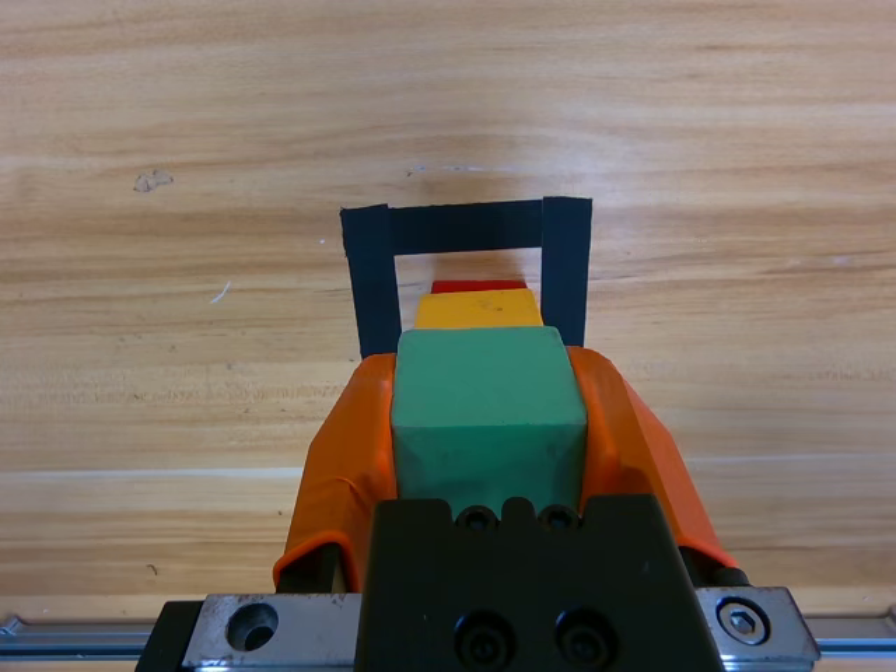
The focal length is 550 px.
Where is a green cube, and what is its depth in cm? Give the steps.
Position in the image: (490, 423)
Endpoints: (392, 424), (585, 419)
Size in the image = sqrt((585 - 392)**2 + (424 - 419)**2) = 193 px
Real size ~ 3.9 cm
Depth = focal length * real size / size in the image = 550 * 3.9 / 193 = 11.1 cm
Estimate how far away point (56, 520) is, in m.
0.304
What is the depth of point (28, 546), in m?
0.313
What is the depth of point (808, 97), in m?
0.203
